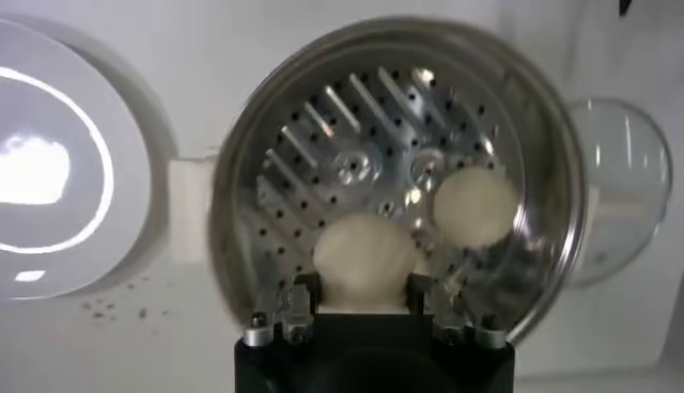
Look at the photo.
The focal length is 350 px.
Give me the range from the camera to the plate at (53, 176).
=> 0.420 metres.
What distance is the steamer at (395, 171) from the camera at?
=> 0.328 metres.
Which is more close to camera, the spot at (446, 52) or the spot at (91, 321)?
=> The spot at (446, 52).
